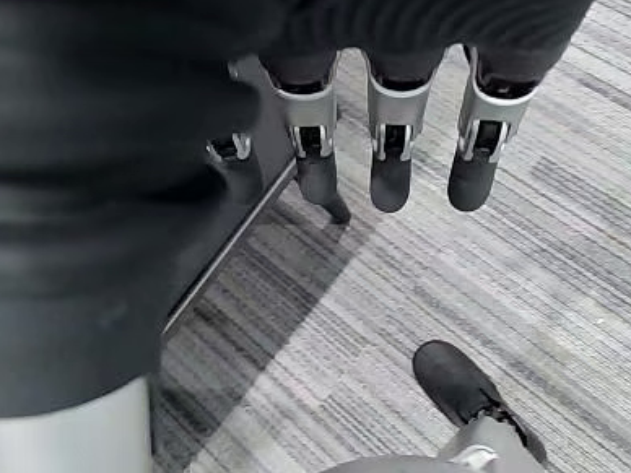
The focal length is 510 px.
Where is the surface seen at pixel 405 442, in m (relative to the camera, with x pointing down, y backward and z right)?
(0.238, -0.561, 0.104)

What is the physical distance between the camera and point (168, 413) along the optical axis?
671mm

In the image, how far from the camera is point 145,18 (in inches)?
2.10

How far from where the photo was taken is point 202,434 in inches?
25.43

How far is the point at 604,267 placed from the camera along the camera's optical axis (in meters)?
0.56

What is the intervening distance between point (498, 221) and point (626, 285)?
157 mm

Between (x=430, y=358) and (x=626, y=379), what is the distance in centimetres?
20.9

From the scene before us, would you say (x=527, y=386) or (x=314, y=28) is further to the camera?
(x=527, y=386)

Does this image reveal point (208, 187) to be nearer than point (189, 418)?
Yes

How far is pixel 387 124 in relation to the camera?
0.17 metres

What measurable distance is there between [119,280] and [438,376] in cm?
54.2

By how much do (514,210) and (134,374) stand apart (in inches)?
24.02

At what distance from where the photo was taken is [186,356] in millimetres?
689

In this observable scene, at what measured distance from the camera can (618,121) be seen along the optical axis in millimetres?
608

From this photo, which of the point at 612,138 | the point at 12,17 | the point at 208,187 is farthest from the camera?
the point at 612,138

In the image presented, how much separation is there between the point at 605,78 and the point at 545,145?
10.4 cm

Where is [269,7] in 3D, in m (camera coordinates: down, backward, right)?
(-0.026, -0.067, -0.005)

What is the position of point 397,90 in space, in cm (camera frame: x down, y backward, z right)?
(-3.9, -14.8, 2.3)

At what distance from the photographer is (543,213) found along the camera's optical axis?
600 mm

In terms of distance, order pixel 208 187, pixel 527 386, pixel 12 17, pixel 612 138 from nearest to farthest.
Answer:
pixel 12 17 < pixel 208 187 < pixel 527 386 < pixel 612 138

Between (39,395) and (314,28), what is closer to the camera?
(39,395)

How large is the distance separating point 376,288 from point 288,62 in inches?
20.21

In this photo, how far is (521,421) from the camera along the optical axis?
20.62 inches
